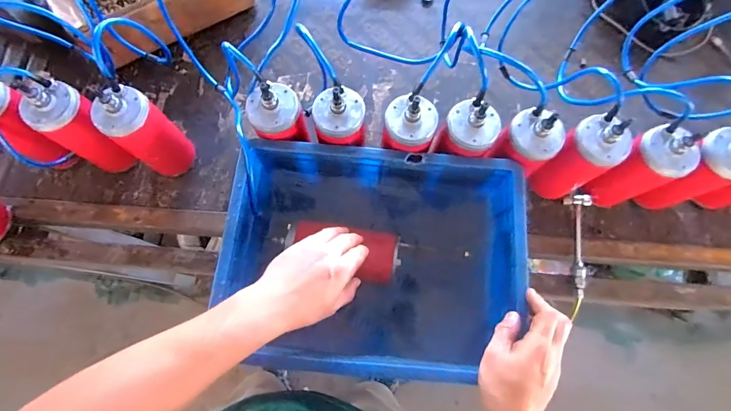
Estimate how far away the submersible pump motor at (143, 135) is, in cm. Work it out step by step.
Edge pixels: (97, 94), (192, 164)
True size ≈ 18.8 cm
Size in the image = sqrt((192 - 97)^2 + (164 - 94)^2) = 118 px
Focal length ≈ 370 px
Distance = focal length * true size / size in the image = 370 * 18.8 / 118 = 58.9 cm
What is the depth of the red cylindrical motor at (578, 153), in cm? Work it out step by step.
Edge pixels: (529, 185), (631, 122)
True size ≈ 18.6 cm
Size in the image = sqrt((631 - 529)^2 + (185 - 122)^2) = 120 px
Distance = focal length * true size / size in the image = 370 * 18.6 / 120 = 57.4 cm
